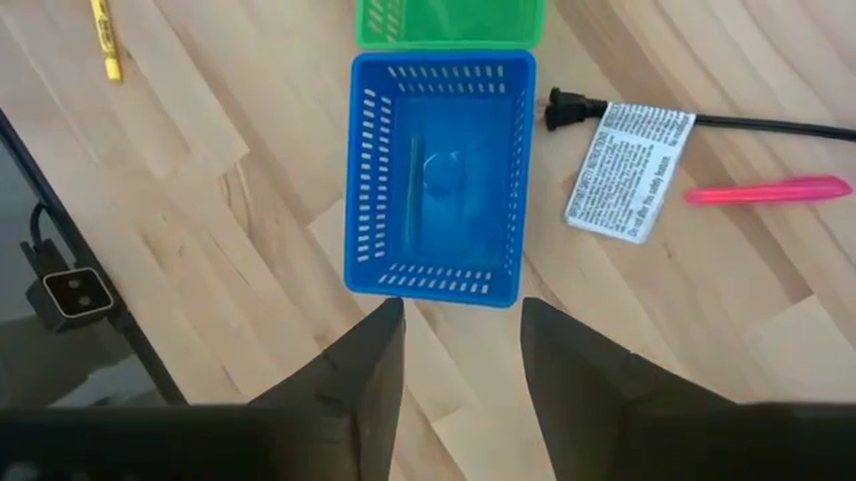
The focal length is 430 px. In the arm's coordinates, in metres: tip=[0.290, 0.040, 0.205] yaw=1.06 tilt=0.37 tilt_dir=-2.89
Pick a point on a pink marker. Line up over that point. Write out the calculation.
Pink marker: pixel (768, 191)
Where the gripper would land: (510, 249)
Error right in the picture ≈ 0.159 m
Error up in the picture ≈ 0.037 m
Picture right, in the arm's axes = (cos(yaw), sin(yaw)) = (cos(1.06), sin(1.06)) = (0.489, 0.872)
Picture up, in the arm's axes = (-sin(yaw), cos(yaw)) = (-0.872, 0.489)
Move = error right × picture right + error up × picture up = 0.159 × (0.489, 0.872) + 0.037 × (-0.872, 0.489) = (0.045, 0.157) m
Goal = tip + move = (0.290, 0.040) + (0.045, 0.157) = (0.335, 0.197) m
Distance to move = √(0.045² + 0.157²) = 0.163 m
Lined up before the move (within 0.02 m)? 0.163 ≥ 0.02, so no
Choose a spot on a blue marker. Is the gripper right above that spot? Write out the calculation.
Blue marker: pixel (413, 181)
Where the gripper would land: (510, 249)
Error right in the picture ≈ -0.076 m
Error up in the picture ≈ 0.044 m
Picture right, in the arm's axes = (cos(yaw), sin(yaw)) = (cos(1.06), sin(1.06)) = (0.489, 0.872)
Picture up, in the arm's axes = (-sin(yaw), cos(yaw)) = (-0.872, 0.489)
Move = error right × picture right + error up × picture up = -0.076 × (0.489, 0.872) + 0.044 × (-0.872, 0.489) = (-0.076, -0.045) m
Goal = tip + move = (0.290, 0.040) + (-0.076, -0.045) = (0.214, -0.005) m
Distance to move = √((-0.076)² + (-0.045)²) = 0.088 m
Lined up (within 0.02 m)? 0.088 ≥ 0.02, so no
